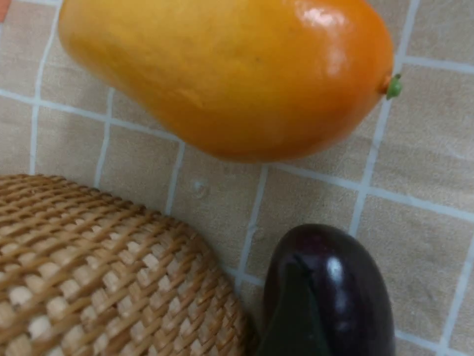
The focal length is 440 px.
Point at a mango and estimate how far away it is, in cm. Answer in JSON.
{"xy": [230, 74], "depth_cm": 12.4}
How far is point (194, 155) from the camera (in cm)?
19.1
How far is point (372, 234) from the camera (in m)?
0.163
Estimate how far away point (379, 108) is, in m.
0.161
